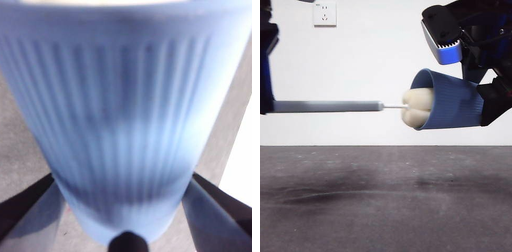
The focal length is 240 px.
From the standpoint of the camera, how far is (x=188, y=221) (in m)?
0.117

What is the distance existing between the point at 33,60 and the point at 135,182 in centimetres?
4.7

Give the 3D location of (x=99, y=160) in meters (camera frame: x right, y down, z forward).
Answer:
(-0.008, 0.010, 0.070)

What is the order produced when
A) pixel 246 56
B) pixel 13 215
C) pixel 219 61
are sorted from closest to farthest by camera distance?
pixel 219 61
pixel 13 215
pixel 246 56

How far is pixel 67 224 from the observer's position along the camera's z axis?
0.306 m

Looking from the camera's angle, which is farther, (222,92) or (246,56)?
(246,56)

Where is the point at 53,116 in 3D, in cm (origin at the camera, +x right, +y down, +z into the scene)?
(-1.9, -0.3, 6.3)

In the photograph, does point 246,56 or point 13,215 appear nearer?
point 13,215

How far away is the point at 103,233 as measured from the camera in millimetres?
104

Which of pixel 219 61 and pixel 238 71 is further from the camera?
pixel 238 71

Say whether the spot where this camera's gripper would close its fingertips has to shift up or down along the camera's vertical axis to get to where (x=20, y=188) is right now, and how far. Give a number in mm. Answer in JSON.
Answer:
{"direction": "down", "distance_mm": 32}

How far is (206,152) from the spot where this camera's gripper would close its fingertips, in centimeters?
49.6

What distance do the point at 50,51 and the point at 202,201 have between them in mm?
85

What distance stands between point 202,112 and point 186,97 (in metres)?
0.011

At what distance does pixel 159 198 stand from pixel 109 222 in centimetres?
2.3

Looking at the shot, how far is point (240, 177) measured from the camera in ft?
2.146

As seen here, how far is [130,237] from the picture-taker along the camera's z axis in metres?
0.069

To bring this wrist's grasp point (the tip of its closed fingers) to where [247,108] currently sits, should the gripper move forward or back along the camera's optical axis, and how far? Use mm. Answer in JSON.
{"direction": "forward", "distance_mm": 486}

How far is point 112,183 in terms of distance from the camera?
0.076 m

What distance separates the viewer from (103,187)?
0.258 feet

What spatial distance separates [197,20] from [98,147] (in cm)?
4.0

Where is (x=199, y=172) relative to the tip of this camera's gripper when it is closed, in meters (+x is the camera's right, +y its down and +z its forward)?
(0.184, 0.087, 0.472)

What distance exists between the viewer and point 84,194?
8.5 cm

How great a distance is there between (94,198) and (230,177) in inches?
26.62

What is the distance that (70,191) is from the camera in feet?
0.296

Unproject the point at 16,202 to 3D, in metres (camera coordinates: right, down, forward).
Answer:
(-0.040, 0.028, 0.087)

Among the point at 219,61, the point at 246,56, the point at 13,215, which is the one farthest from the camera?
the point at 246,56
